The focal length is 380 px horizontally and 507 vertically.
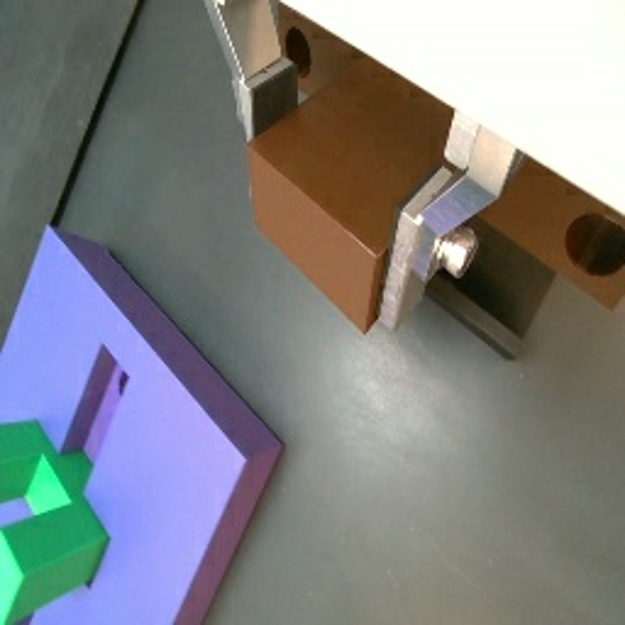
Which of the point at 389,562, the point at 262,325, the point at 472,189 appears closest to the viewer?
the point at 472,189

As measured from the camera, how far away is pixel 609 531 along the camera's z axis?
0.197 m

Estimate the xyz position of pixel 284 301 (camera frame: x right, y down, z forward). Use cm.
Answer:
(-1.5, -0.8, 28.1)

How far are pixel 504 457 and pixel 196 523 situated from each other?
18.4 centimetres

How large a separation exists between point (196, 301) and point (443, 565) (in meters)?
0.226

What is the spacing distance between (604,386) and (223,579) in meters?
0.263

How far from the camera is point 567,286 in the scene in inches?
8.37

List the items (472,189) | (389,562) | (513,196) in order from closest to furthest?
(472,189) → (513,196) → (389,562)

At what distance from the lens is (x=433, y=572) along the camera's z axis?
22.8cm

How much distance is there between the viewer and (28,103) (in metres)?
0.350

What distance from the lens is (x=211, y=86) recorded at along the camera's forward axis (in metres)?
0.324

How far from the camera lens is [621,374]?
200mm

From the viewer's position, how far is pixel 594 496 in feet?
0.658

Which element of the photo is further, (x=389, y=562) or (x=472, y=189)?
(x=389, y=562)

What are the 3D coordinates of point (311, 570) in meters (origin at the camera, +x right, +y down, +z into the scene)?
(0.004, 0.129, 0.257)

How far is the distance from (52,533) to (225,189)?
0.215 metres

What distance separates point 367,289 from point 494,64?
2.72 inches

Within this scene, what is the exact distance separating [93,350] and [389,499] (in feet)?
0.726

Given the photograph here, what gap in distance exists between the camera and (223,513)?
0.746 feet

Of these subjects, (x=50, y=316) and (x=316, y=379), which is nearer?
(x=316, y=379)

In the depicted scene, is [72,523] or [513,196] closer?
[513,196]

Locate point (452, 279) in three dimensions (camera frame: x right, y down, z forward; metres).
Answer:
(0.089, -0.016, 0.230)

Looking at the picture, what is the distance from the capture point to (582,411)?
206 millimetres
